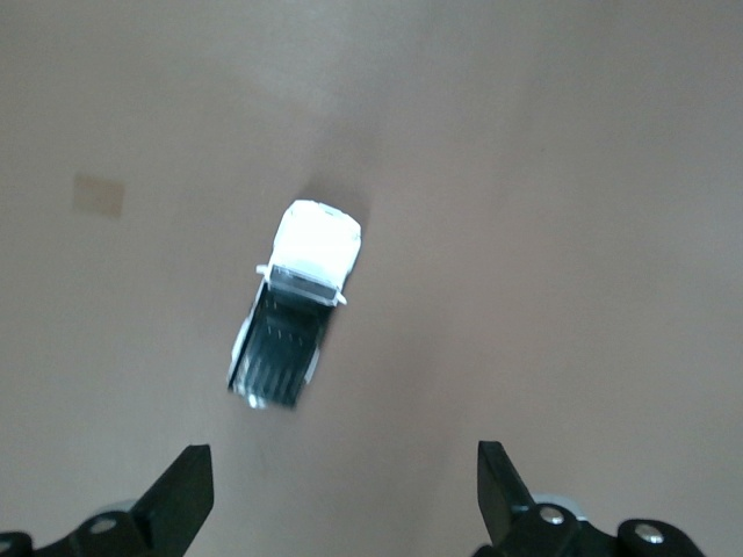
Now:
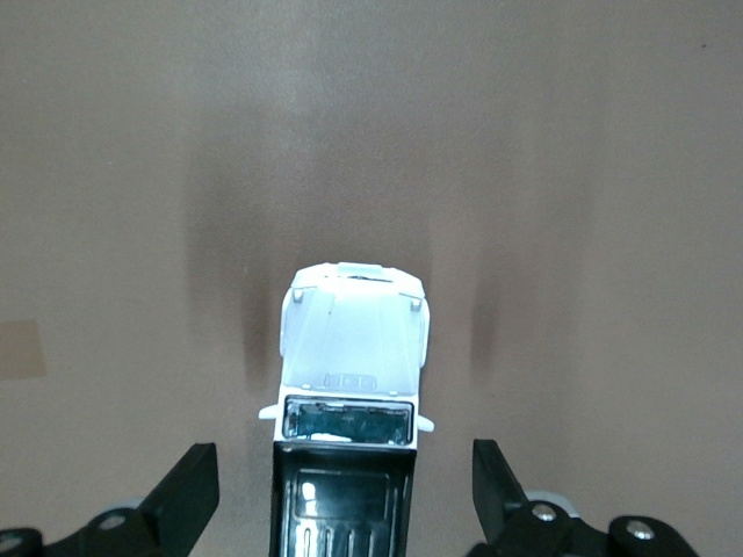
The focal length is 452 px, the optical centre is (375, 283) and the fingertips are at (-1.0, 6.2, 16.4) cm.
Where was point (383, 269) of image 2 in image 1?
[341, 213]
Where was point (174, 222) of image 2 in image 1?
[229, 153]
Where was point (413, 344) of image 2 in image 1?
[348, 257]
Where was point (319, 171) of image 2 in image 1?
[322, 150]
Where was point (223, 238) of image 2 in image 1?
[255, 170]
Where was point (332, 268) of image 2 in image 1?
[315, 205]
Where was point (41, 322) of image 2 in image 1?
[128, 186]
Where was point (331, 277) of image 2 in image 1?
[313, 209]
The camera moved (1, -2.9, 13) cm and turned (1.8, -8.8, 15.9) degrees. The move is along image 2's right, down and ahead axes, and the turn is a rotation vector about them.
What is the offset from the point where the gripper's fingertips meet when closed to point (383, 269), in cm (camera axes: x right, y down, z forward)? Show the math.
Same point in image 1: (341, 213)
Lens distortion: small
Without the rotation = (341, 213) rotated by (-1.8, 8.8, -15.9) degrees = (394, 230)
Parallax in y = 230 - 269 = -39 px
Pixels from centre = 230 - 283 = -53 px
Depth = (focal length · move down - pixels from centre · move ahead) / parallax = (452 · (-2.9) - (-53) · 13) / (-39) = (-1310.8 - (-689)) / (-39) = -621.8 / (-39) = 15.9 cm
Right of the camera = (x - centre x) · depth / focal length = (383 - 375) · 15.9 / 452 = 0.3 cm
Down from the camera = (y - centre y) · depth / focal length = (269 - 283) · 15.9 / 452 = -0.5 cm
Offset = (right, down, depth) - fingertips = (0.3, -0.5, 15.9) - (-1.0, 6.2, 16.4) = (1.3, -6.7, -0.5) cm
Between the fingers? no
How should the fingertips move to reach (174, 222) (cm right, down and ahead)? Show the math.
Same point in image 1: (229, 153)
Lens distortion: small
Without the rotation = (229, 153) rotated by (-1.8, 8.8, -15.9) degrees = (276, 206)
Parallax in x = 276 - 174 = 102 px
Pixels from centre = 276 - 375 = -99 px
Depth = (focal length · move right - pixels from centre · move ahead) / parallax = (452 · 1 - (-99) · 13) / 102 = (452 - (-1287)) / 102 = 1739 / 102 = 17.0 cm
Right of the camera = (x - centre x) · depth / focal length = (174 - 375) · 17.0 / 452 = -7.6 cm
Down from the camera = (y - centre y) · depth / focal length = (222 - 283) · 17.0 / 452 = -2.3 cm
Offset = (right, down, depth) - fingertips = (-7.6, -2.3, 17.0) - (-1.0, 6.2, 16.4) = (-6.6, -8.5, 0.6) cm
Between the fingers? no
